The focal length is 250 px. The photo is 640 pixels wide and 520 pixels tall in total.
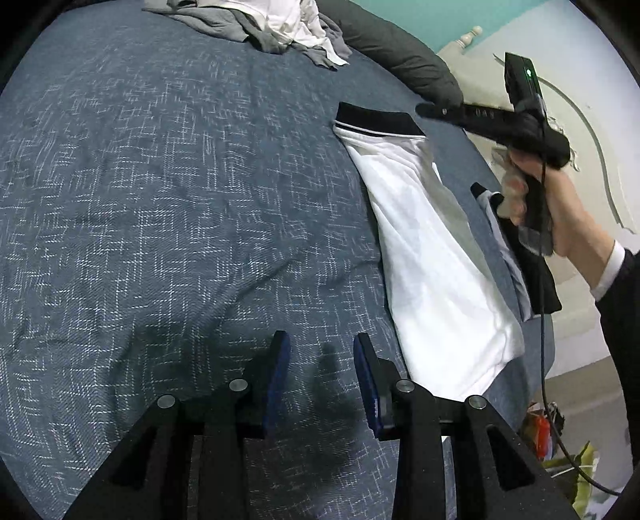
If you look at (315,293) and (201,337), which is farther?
(315,293)

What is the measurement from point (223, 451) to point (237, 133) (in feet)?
0.663

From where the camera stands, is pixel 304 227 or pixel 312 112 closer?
pixel 304 227

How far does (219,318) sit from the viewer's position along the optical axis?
0.399 feet

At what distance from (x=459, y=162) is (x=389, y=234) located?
0.535 m

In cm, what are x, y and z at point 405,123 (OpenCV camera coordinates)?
(9.3, -16.9, 22.5)

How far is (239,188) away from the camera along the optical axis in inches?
6.02

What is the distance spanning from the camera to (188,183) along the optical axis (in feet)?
0.434

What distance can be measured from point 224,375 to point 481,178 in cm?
81.4

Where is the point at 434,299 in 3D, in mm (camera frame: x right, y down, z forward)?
(101, 21, 205)

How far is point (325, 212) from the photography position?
0.193 m

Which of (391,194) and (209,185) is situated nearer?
(209,185)

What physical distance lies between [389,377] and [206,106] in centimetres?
23.0

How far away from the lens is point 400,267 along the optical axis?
20.3 cm

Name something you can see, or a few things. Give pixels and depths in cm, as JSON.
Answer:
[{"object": "shirt", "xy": [432, 256], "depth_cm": 21.9}, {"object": "blue bed", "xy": [160, 200], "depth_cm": 11.9}]

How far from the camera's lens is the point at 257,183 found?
16.3 centimetres

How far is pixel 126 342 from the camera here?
88 mm

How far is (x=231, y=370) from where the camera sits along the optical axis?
0.377 ft
